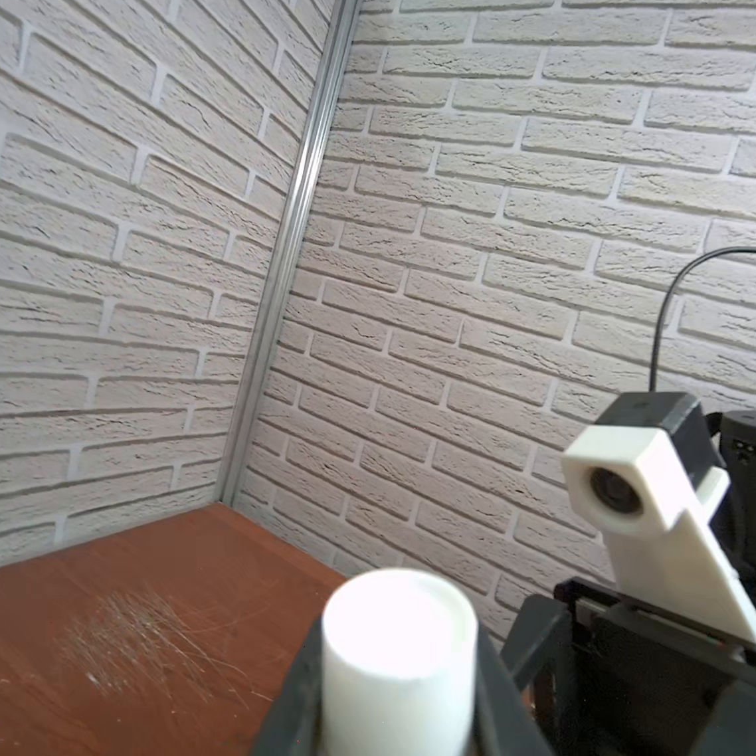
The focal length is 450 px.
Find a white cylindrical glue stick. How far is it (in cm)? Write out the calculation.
Pixel: (397, 687)
Edge pixels: (322, 662), (475, 665)
Apparent span = √((475 − 322)² + (665 − 662)²) = 153 px
Actual span ≈ 2.3 cm
Depth = focal length × actual span ÷ apparent span = 450 × 2.3 ÷ 153 = 6.8 cm
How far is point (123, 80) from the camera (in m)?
0.52
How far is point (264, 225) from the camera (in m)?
0.77
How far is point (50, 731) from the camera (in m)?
0.36
